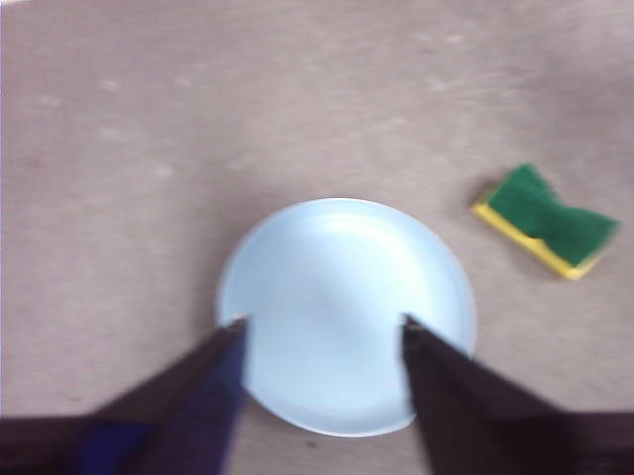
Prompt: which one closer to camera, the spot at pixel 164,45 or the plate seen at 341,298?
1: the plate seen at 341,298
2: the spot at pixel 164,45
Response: 1

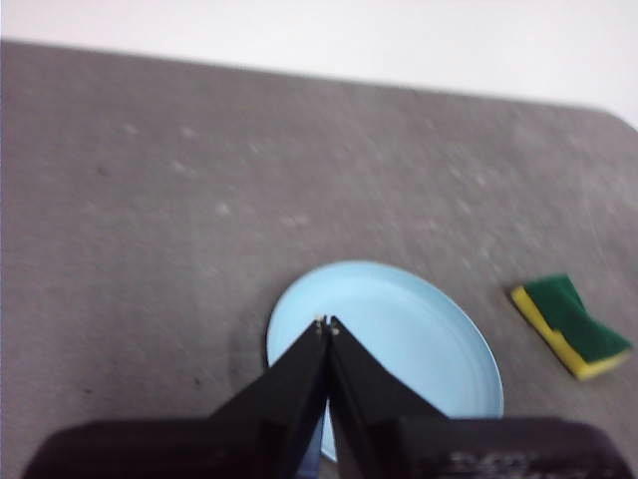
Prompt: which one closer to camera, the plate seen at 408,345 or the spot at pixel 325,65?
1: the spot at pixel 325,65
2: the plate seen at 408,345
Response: 2

